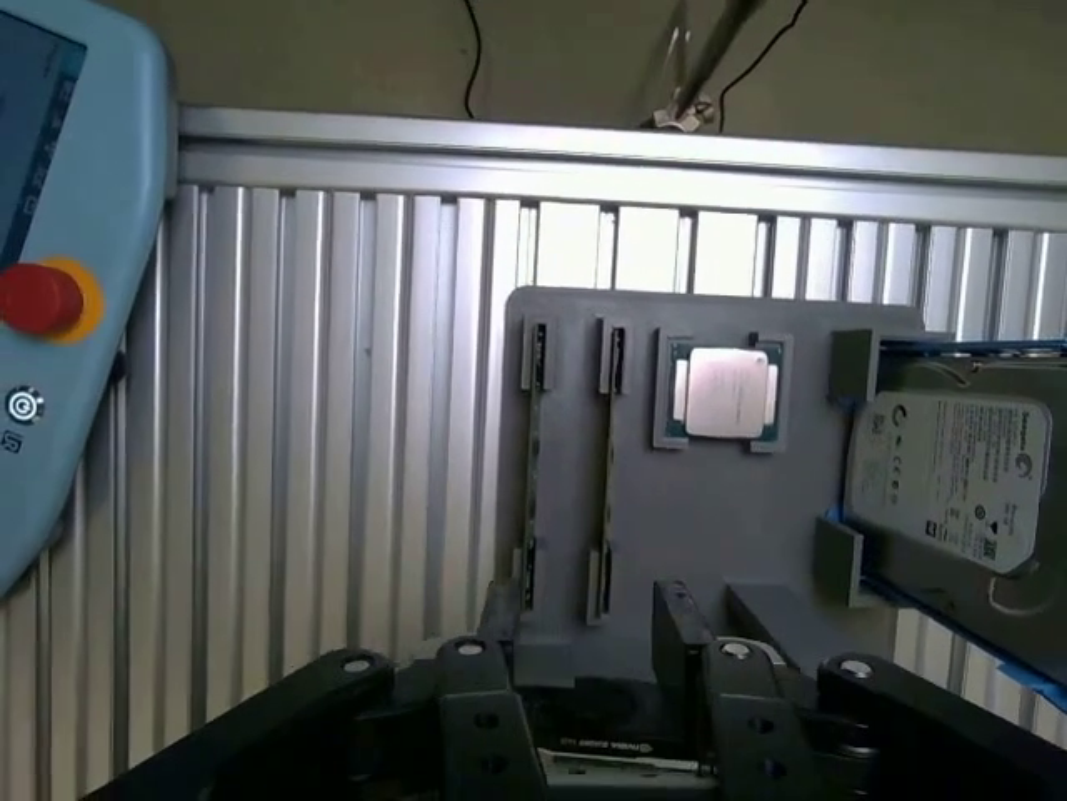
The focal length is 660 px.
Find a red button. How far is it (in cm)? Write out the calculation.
Location: (42, 301)
Edges: (41, 266), (41, 336)
Size in the image = 336 - 266 = 70 px
True size ≈ 2.8 cm
Depth = focal length · true size / size in the image = 660 · 2.8 / 70 = 26.4 cm
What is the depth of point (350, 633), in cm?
33.5
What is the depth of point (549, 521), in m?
0.326
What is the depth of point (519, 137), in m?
0.320
